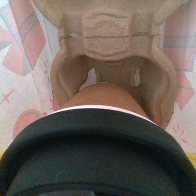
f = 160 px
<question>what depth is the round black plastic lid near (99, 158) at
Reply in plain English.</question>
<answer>In this image, the depth of the round black plastic lid near (99, 158) is roughly 5.5 centimetres.</answer>
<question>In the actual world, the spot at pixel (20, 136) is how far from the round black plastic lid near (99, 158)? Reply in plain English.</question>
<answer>A straight line from the spot at pixel (20, 136) to the round black plastic lid near (99, 158) would be 3.4 centimetres long.</answer>
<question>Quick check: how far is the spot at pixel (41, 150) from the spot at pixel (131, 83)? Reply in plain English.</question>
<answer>The distance of the spot at pixel (41, 150) from the spot at pixel (131, 83) is about 13.8 centimetres.</answer>
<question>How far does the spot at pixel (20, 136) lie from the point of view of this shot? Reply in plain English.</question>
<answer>The camera sees the spot at pixel (20, 136) at a depth of 6.5 centimetres.</answer>
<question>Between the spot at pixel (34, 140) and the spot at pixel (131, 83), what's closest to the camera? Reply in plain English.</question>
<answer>Of the spot at pixel (131, 83) and the spot at pixel (34, 140), the one nearer the lens is the spot at pixel (34, 140).</answer>
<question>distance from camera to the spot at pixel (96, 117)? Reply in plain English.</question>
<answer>The image puts the spot at pixel (96, 117) at a depth of 6.4 centimetres.</answer>
